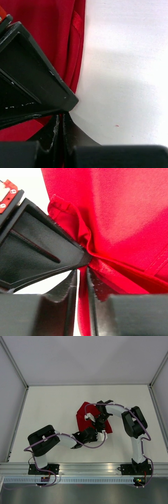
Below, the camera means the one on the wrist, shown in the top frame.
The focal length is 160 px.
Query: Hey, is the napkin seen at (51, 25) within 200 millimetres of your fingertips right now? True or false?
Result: True
